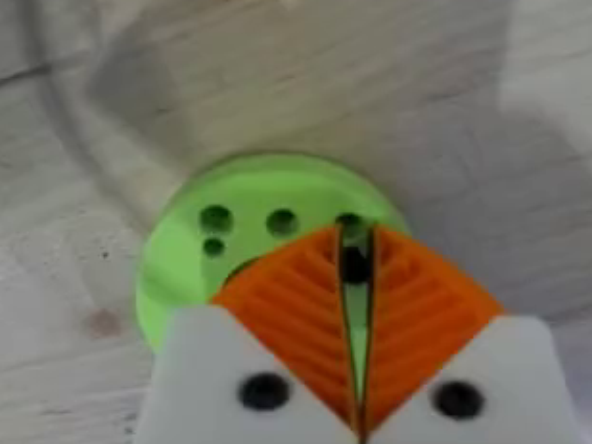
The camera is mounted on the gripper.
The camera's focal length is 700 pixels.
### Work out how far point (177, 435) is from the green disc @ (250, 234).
10.6 centimeters.

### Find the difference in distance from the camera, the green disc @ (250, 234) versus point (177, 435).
10.1 centimeters.

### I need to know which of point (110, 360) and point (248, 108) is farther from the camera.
Point (110, 360).

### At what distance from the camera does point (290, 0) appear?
19.6 centimeters.

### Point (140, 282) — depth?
22.4 centimeters.

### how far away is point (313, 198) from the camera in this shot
21.3 centimeters.

